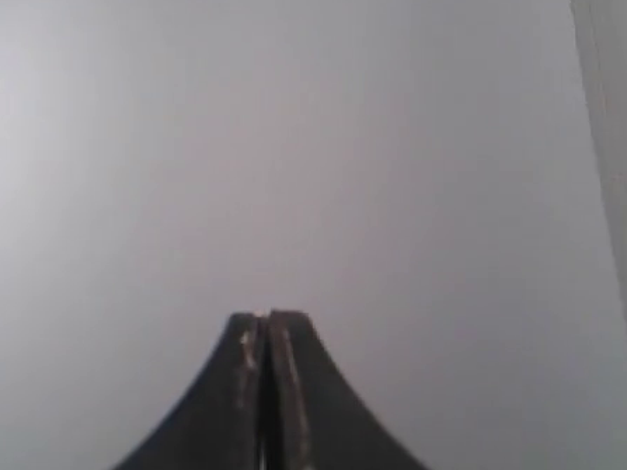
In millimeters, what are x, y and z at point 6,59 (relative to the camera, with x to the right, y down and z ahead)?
(-194, -110, 421)

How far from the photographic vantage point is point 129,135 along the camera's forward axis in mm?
398

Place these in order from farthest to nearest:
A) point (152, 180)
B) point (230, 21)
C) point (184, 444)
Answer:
point (230, 21)
point (152, 180)
point (184, 444)

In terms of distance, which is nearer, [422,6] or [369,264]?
[369,264]

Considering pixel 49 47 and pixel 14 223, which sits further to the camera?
pixel 49 47

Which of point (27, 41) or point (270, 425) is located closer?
point (270, 425)

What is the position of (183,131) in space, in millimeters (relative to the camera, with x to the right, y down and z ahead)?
(-76, -60, 397)

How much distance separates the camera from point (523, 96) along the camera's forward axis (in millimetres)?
391

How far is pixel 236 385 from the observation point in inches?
3.58

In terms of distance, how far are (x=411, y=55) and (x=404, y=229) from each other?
0.108 metres

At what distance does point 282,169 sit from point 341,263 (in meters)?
0.063

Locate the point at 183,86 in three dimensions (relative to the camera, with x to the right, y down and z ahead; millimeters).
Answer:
(-78, -89, 406)

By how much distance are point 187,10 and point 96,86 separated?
0.245 ft

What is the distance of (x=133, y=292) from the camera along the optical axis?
367mm

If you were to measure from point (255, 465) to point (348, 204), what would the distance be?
0.302 m

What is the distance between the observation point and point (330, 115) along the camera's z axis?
39.3 centimetres

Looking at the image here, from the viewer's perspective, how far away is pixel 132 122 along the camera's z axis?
40.1cm

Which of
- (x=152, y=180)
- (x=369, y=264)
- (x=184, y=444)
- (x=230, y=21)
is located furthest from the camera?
(x=230, y=21)

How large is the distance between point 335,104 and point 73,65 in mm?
166

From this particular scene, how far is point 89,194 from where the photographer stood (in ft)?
1.273

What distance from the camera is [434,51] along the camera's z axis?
40.2 cm

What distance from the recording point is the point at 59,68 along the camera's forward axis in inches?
16.41

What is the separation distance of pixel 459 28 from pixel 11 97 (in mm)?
274
